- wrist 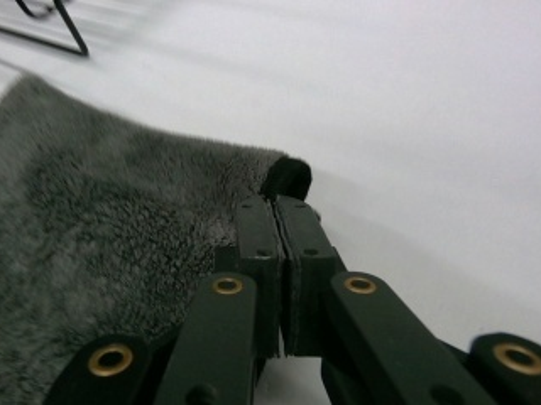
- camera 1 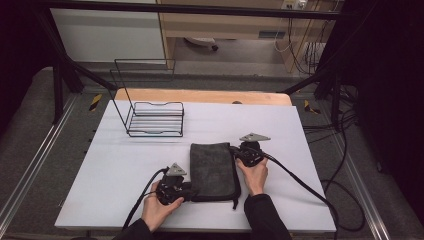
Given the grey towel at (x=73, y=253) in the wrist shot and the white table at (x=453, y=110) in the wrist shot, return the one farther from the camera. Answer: The white table
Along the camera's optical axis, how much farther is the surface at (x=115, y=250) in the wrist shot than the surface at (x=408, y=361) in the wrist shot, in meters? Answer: About 0.072 m
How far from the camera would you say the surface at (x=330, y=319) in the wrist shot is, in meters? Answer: About 0.069 m
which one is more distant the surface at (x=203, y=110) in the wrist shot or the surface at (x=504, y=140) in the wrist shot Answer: The surface at (x=203, y=110) in the wrist shot
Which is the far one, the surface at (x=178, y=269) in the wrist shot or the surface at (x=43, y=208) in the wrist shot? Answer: The surface at (x=43, y=208) in the wrist shot
